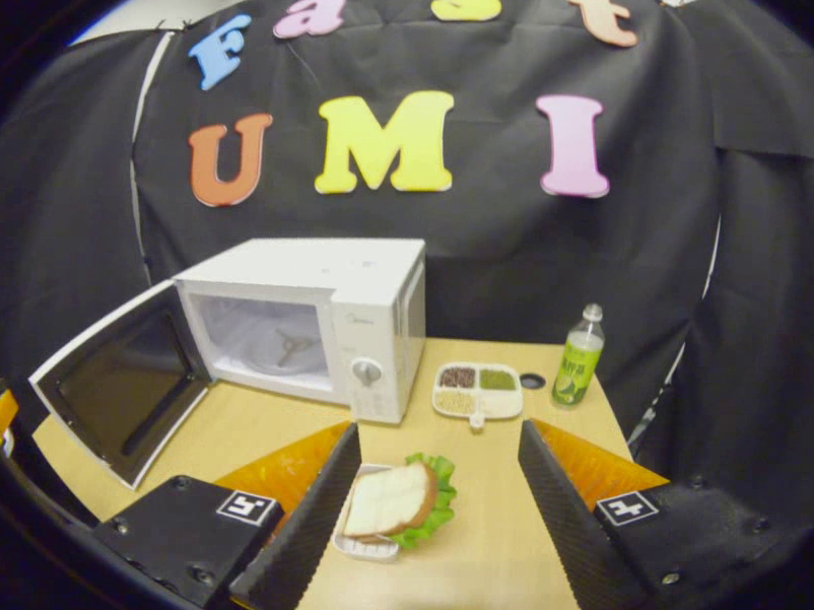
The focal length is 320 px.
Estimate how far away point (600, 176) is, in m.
0.621
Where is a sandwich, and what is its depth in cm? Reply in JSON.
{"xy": [402, 494], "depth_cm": 25.2}
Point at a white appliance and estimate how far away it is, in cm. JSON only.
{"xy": [289, 337], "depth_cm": 66.9}
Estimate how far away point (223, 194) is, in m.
0.732
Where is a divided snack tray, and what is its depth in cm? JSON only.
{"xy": [474, 386], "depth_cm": 56.8}
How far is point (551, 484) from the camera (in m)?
0.092
